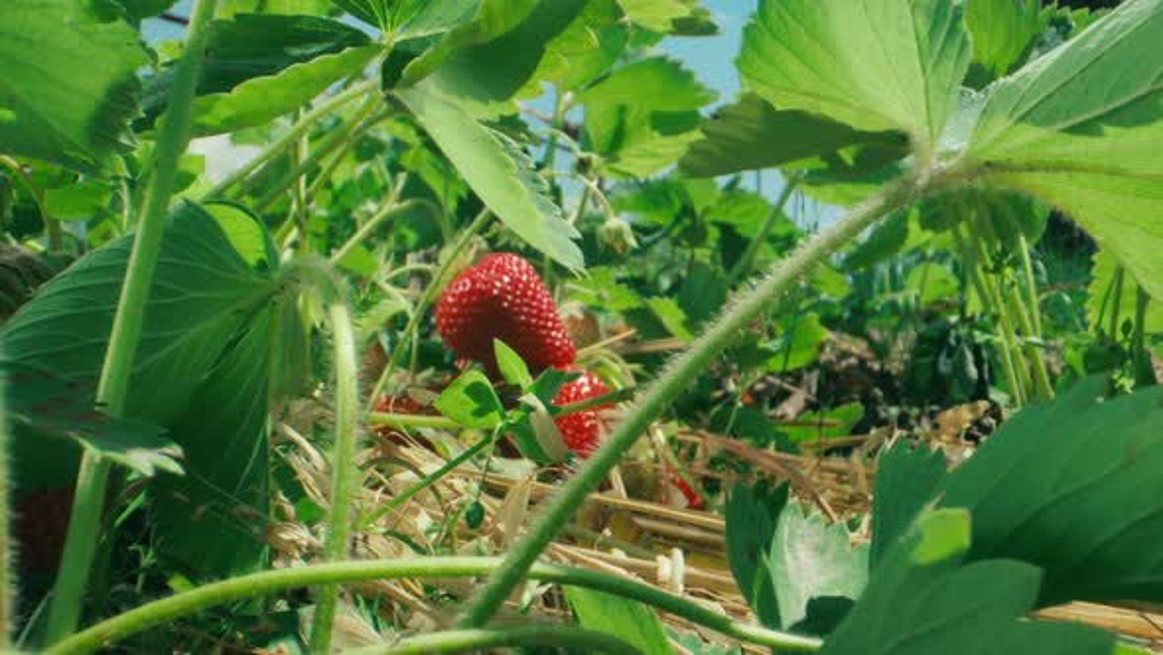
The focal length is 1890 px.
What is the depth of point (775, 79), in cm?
36.2
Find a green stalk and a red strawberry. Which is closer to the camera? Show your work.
Green stalk: pixel (675, 387), depth ~ 29.9 cm
Red strawberry: pixel (503, 314), depth ~ 52.4 cm
Comparison: 29.9 < 52.4
Closer: green stalk
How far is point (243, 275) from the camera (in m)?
0.346
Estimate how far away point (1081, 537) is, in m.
0.266
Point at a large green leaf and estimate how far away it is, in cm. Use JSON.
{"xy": [223, 458], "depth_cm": 35.2}
